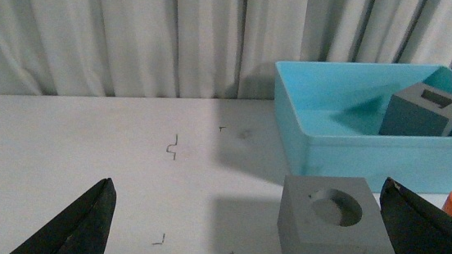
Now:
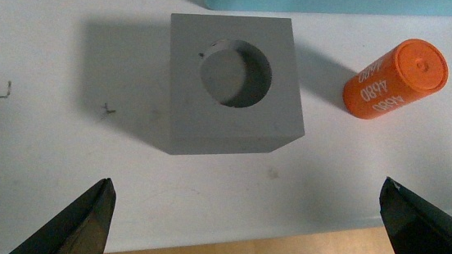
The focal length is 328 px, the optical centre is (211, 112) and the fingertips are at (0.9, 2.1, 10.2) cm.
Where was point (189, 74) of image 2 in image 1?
[304, 206]
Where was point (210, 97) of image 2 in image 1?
[321, 220]
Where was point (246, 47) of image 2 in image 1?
[338, 195]
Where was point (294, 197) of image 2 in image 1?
out of view
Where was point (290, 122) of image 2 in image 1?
[384, 236]
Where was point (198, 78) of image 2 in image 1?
[311, 209]
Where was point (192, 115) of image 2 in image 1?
[313, 229]
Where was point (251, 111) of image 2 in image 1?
[353, 228]
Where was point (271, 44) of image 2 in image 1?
[355, 191]
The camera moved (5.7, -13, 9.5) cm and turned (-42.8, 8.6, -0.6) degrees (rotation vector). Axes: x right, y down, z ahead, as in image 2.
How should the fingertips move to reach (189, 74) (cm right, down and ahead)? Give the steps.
In image 1: (304, 206)
Lens distortion: small
Corrected for the turn = (304, 206) rotated by (42.8, -8.6, 0.6) degrees = (256, -52)
Disparity in y = -52 - 74 = -126 px
Pixels from centre = -52 - 112 = -164 px
Depth = (focal length · move down - pixels from centre · move ahead) / disparity = (328 · (-13) - (-164) · 9.5) / (-126) = (-4264 - (-1558)) / (-126) = -2706 / (-126) = 21.5 cm
Right of the camera = (x - centre x) · depth / focal length = (189 - 211) · 21.5 / 328 = -1.4 cm
Down from the camera = (y - centre y) · depth / focal length = (74 - 112) · 21.5 / 328 = -2.5 cm
Offset = (right, down, depth) - fingertips = (-1.4, -2.5, 21.5) - (0.9, 2.1, 10.2) = (-2.3, -4.6, 11.3) cm
If I closed now, would that point be between the fingertips? no
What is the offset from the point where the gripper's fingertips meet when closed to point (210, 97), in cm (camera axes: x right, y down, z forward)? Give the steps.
In image 1: (321, 220)
Lens distortion: small
Corrected for the turn = (321, 220) rotated by (42.8, -8.6, 0.6) degrees = (270, -37)
Disparity in y = -37 - 97 = -134 px
Pixels from centre = -37 - 112 = -149 px
Depth = (focal length · move down - pixels from centre · move ahead) / disparity = (328 · (-13) - (-149) · 9.5) / (-134) = (-4264 - (-1415.5)) / (-134) = -2848.5 / (-134) = 21.3 cm
Right of the camera = (x - centre x) · depth / focal length = (210 - 211) · 21.3 / 328 = -0.1 cm
Down from the camera = (y - centre y) · depth / focal length = (97 - 112) · 21.3 / 328 = -1.0 cm
Offset = (right, down, depth) - fingertips = (-0.1, -1.0, 21.3) - (0.9, 2.1, 10.2) = (-1.0, -3.1, 11.1) cm
If I closed now, would that point be between the fingertips? no
